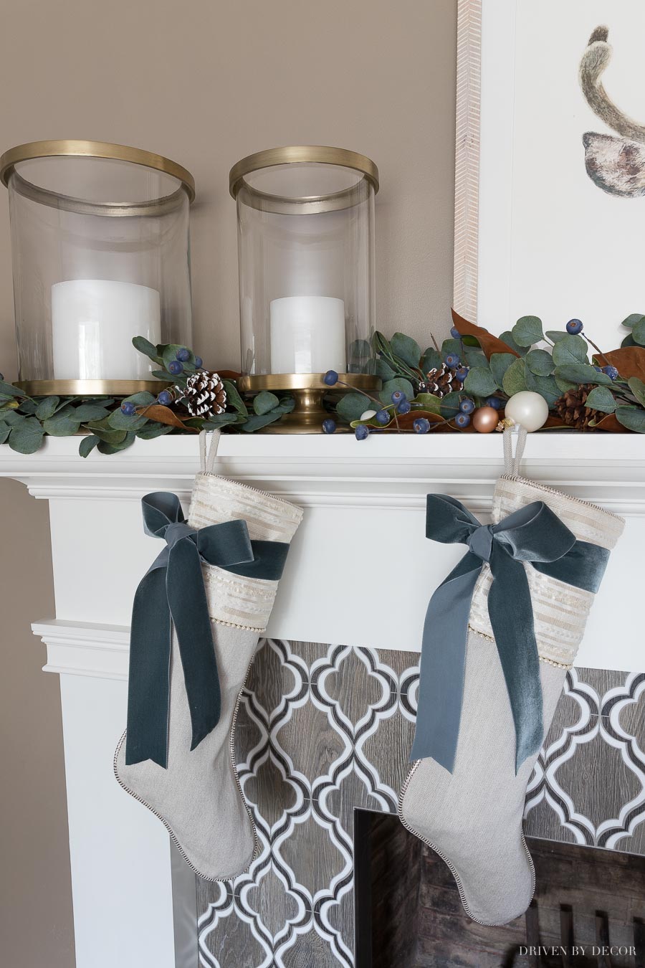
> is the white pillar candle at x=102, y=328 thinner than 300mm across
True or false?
true
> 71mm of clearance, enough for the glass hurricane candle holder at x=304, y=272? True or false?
false
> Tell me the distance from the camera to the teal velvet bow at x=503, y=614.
878mm
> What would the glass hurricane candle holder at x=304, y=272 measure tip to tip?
316mm
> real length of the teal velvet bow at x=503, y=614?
273mm
